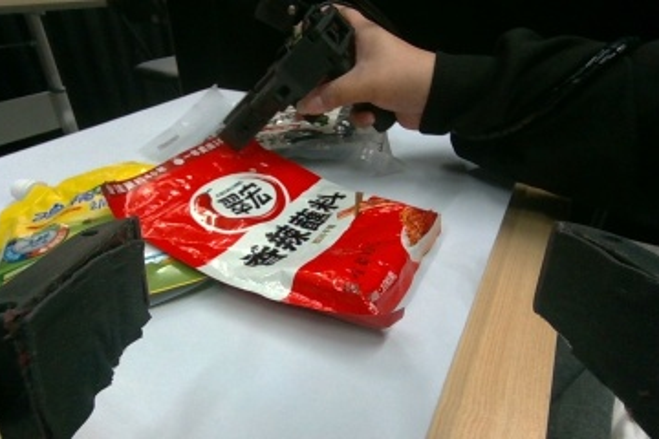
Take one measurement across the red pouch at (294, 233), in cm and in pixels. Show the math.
Actual size ≈ 21.2 cm
Endpoints: (141, 174), (414, 280)
Size in the image = √((414 − 141)² + (280 − 174)²) = 293 px
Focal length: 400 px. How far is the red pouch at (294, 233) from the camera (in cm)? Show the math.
Distance from the camera = focal length × actual size ÷ size in the image = 400 × 21.2 ÷ 293 = 28.9 cm
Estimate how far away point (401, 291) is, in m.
0.235
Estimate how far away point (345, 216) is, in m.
0.291
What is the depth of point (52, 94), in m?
1.571
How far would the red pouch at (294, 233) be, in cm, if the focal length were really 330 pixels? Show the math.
Distance from the camera = focal length × actual size ÷ size in the image = 330 × 21.2 ÷ 293 = 23.9 cm
